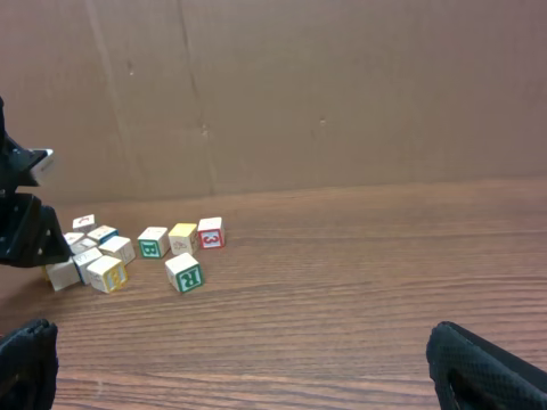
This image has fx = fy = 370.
Q1. Is the camera closer to the surface at (25, 154) than to the surface at (291, 178)?
A1. Yes

Q2. Now find how far the surface at (221, 58) is from the surface at (291, 178). [cm] Use a full sentence.
A2. In the real scene, the surface at (291, 178) and the surface at (221, 58) are separated by 21.9 centimeters, point to point.

Q3. Of the two, the surface at (221, 58) and the surface at (401, 284), which is closest to the camera? Use a full sentence.
A3. For the surface at (221, 58) versus the surface at (401, 284), closer to the camera is the surface at (401, 284).

Q4. Camera-wise, the surface at (377, 42) or the surface at (280, 387), which is closer? Use a full sentence.
A4. When the surface at (377, 42) and the surface at (280, 387) are compared by distance to the camera, the closer is the surface at (280, 387).

Q5. Tell me the distance between the camera and the surface at (135, 92). [cm] Tell me briefly.
A5. The surface at (135, 92) sits 58.3 centimeters from the camera.

